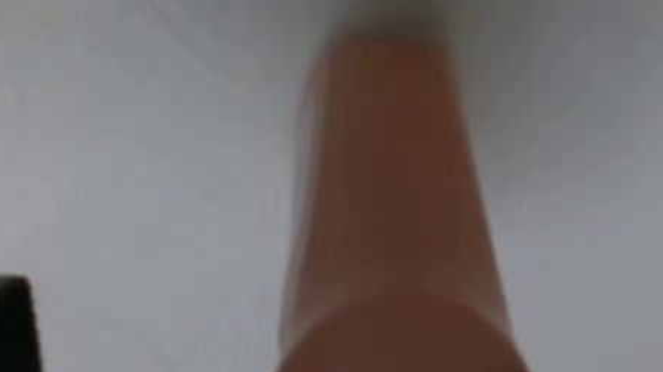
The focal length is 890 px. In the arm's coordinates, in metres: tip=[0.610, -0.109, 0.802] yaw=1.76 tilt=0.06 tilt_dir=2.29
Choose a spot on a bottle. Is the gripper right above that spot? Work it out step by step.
Bottle: pixel (386, 215)
Spot straight below the gripper: (355, 122)
Error right in the image ~ 0.000 m
Error up in the image ~ 0.017 m (as if seen from straight overhead; perspective puts the point's pixel below the landing spot)
Image right, in the arm's axes = (cos(yaw), sin(yaw)) = (cos(1.76), sin(1.76)) = (-0.188, 0.982)
Image up, in the arm's axes = (-sin(yaw), cos(yaw)) = (-0.982, -0.188)
Move = error right * image right + error up * image up = 0.000 * (-0.188, 0.982) + 0.017 * (-0.982, -0.188) = (-0.017, -0.003) m
New position = tip + move = (0.610, -0.109) + (-0.017, -0.003) = (0.593, -0.112) m
Distance to move = sqrt((-0.017)**2 + (-0.003)**2) = 0.017 m
Lined up (within 0.02 m)? 0.017 < 0.02, so yes
